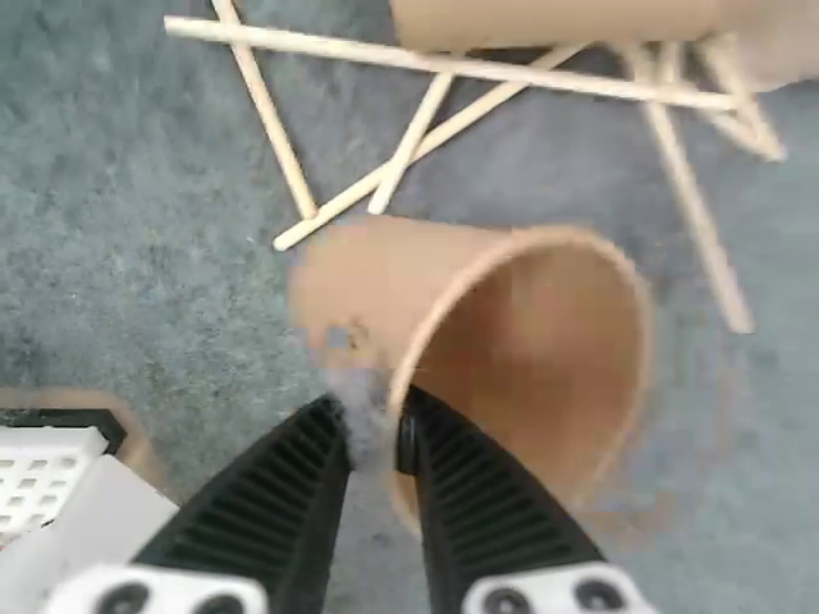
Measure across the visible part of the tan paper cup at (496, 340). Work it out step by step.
Actual span ≈ 12.7 cm
Opposite edges: (297, 267), (642, 393)
Apparent span = √((642 − 297)² + (393 − 267)²) = 367 px
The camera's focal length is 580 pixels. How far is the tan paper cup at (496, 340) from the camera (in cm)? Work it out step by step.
Distance = focal length × actual span ÷ apparent span = 580 × 12.7 ÷ 367 = 20.1 cm
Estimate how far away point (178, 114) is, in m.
0.193
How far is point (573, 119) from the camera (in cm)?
21.5
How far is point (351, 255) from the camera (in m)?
0.183
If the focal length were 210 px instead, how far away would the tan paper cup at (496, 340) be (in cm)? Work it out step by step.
Distance = focal length × actual span ÷ apparent span = 210 × 12.7 ÷ 367 = 7.3 cm
